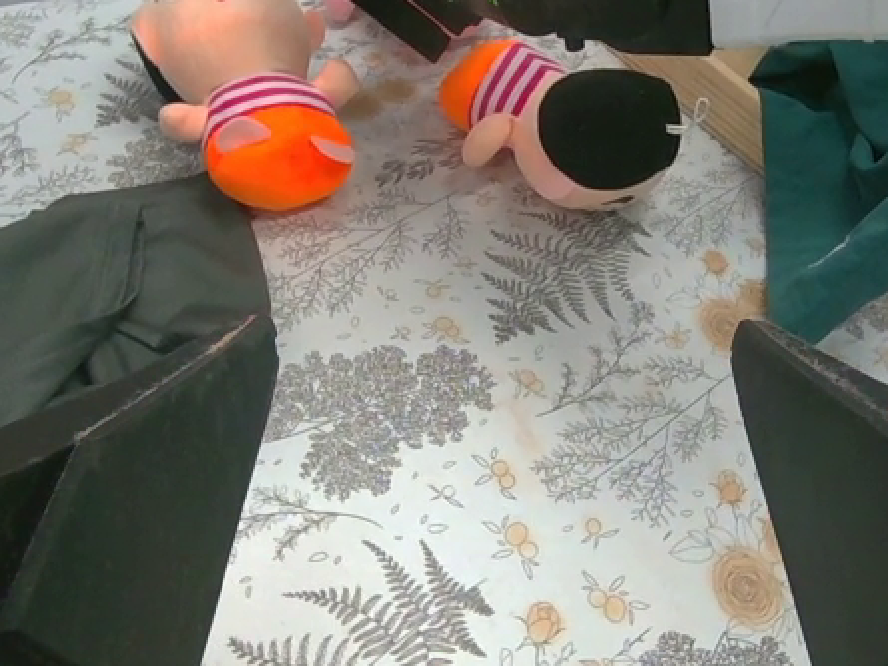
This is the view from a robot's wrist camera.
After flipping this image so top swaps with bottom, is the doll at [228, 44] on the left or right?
left
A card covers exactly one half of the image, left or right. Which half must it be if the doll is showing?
right
